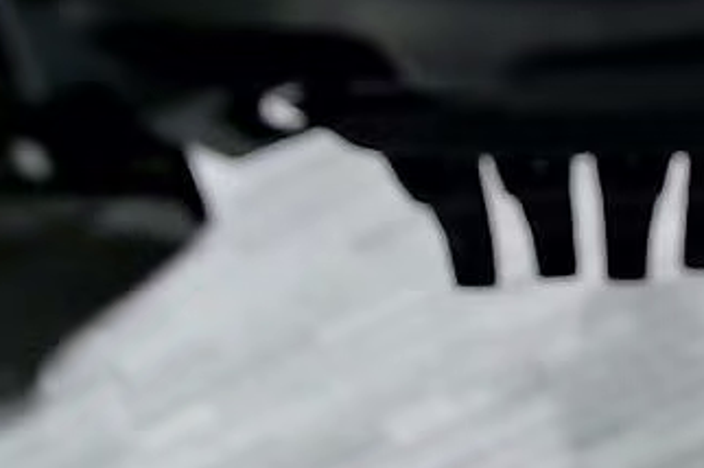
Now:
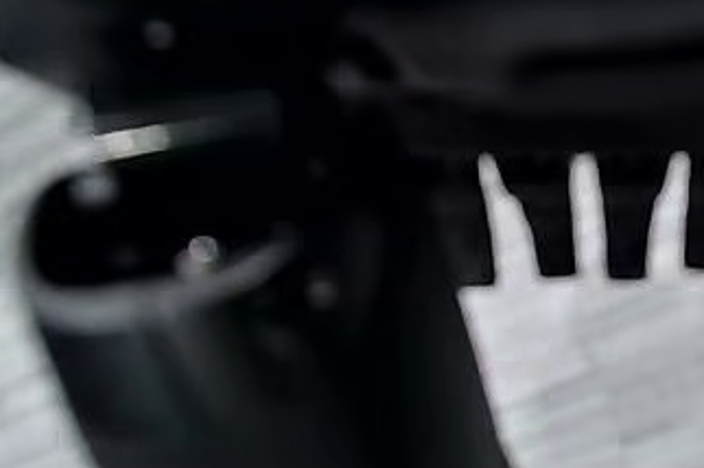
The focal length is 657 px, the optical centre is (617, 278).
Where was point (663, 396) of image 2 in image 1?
[611, 403]
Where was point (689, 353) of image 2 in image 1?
[632, 359]
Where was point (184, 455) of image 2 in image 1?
moved
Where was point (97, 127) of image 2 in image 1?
moved
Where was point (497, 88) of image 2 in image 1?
on the gripper
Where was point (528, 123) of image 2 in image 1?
on the gripper
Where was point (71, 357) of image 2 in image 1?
on the gripper
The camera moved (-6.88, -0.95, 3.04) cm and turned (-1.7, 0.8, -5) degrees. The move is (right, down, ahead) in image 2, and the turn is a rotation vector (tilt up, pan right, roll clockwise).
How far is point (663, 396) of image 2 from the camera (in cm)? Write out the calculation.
Match in image 1: (611, 403)
Lens distortion: small
Corrected for the turn = (611, 403) rotated by (1.7, -0.8, 5) degrees = (592, 382)
Shift in x = 592 − 663 = -71 px
Pixels from centre = 592 − 617 = -25 px
Depth = (focal length × move right − pixels from centre × move ahead) ÷ shift = (657 × (-6.88) − (-25) × 3.04) ÷ (-71) = (-4520.16 − (-76)) ÷ (-71) = -4444.16 ÷ (-71) = 62.6 cm
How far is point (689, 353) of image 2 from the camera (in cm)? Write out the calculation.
Match in image 1: (632, 359)
Lens distortion: small
Corrected for the turn = (632, 359) rotated by (1.7, -0.8, 5) degrees = (617, 340)
Shift in x = 617 − 689 = -72 px
Pixels from centre = 617 − 617 = 0 px
Depth = (focal length × move right − pixels from centre × move ahead) ÷ shift = (657 × (-6.88) − 0 × 3.04) ÷ (-72) = (-4520.16 − 0) ÷ (-72) = -4520.16 ÷ (-72) = 62.8 cm
